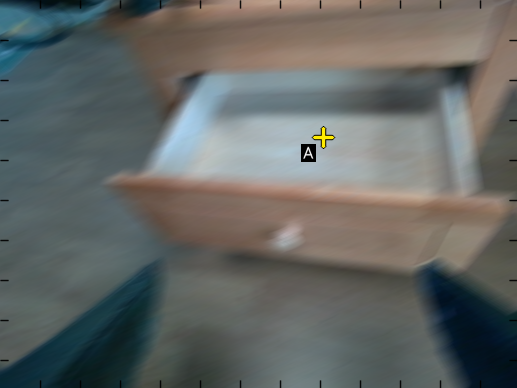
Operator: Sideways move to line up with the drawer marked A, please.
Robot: 3.2 inches right
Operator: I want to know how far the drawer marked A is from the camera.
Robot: 18.0 inches
